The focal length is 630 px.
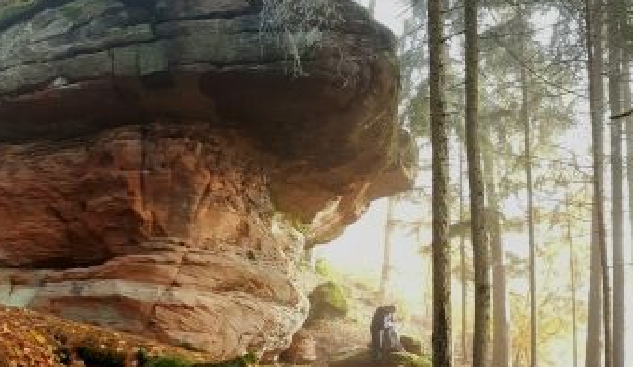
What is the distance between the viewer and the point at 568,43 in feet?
51.5

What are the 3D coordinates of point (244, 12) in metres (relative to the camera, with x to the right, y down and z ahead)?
(-1.45, -3.46, 13.10)

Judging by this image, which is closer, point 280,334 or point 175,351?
point 175,351

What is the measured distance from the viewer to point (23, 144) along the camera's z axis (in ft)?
45.0

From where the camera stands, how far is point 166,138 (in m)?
13.2

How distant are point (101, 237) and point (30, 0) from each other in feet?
19.0

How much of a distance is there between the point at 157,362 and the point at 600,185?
8.96 m

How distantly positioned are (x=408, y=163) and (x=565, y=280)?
1458 centimetres

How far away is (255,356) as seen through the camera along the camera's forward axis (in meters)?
13.2

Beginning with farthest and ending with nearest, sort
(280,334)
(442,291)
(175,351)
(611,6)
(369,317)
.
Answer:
(369,317) → (280,334) → (611,6) → (175,351) → (442,291)

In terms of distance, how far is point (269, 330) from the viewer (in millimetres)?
13675

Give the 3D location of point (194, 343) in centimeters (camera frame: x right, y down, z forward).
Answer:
(-231, 304, 1185)

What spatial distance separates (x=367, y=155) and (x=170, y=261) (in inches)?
210

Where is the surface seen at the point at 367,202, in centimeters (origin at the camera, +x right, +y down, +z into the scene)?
(149, 56, 1845)

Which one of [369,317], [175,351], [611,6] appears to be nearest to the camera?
[175,351]

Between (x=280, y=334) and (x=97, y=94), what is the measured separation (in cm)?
644

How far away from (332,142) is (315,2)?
5.61 meters

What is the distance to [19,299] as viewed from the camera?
39.1ft

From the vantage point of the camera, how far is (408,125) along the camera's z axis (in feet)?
55.8

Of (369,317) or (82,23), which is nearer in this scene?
(82,23)

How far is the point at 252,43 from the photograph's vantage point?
12.6 m

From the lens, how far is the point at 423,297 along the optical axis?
32.6 meters

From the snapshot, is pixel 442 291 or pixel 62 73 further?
pixel 62 73
